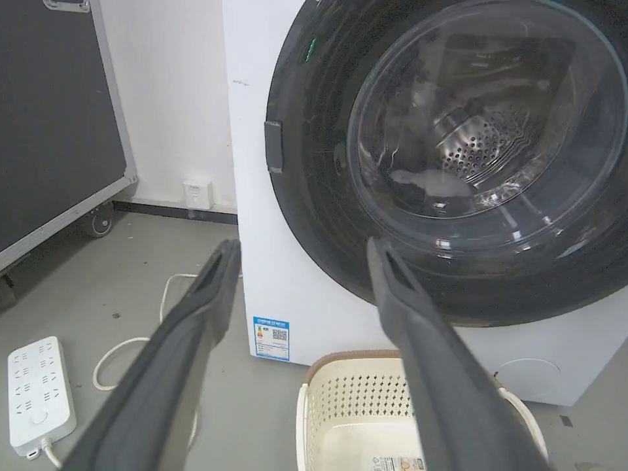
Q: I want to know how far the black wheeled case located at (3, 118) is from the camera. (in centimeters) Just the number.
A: 65.2
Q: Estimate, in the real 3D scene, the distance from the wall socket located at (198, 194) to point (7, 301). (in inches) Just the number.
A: 23.6
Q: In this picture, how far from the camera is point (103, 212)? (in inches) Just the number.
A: 42.1
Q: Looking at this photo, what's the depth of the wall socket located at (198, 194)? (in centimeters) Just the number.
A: 112.2
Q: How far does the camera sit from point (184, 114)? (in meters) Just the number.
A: 1.000
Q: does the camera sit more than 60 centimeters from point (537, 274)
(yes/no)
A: No.
